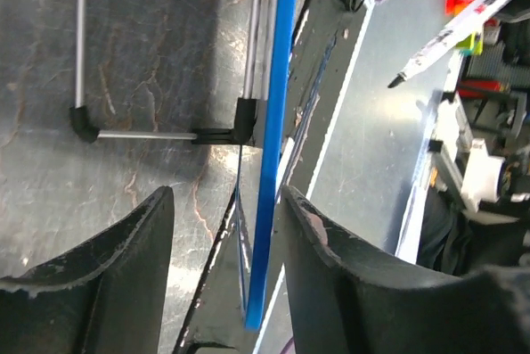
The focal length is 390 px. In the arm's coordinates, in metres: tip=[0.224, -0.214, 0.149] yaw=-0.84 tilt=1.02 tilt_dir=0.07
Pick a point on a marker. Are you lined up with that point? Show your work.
Marker: pixel (485, 6)
Spot straight below the gripper: (225, 194)
Gap right in the image ≈ 0.098 m
Gap up in the image ≈ 0.075 m
Image right, in the arm's axes = (cos(yaw), sin(yaw)) = (cos(-0.84), sin(-0.84)) = (0.667, -0.745)
Image up, in the arm's axes = (-sin(yaw), cos(yaw)) = (0.745, 0.667)
Move = gap right × image right + gap up × image up = 0.098 × (0.667, -0.745) + 0.075 × (0.745, 0.667) = (0.121, -0.023) m
Goal = tip + move = (0.224, -0.214) + (0.121, -0.023) = (0.345, -0.237) m
Distance to move = √(0.121² + (-0.023)²) = 0.123 m
Lined up (within 0.02 m)? 0.123 ≥ 0.02, so no
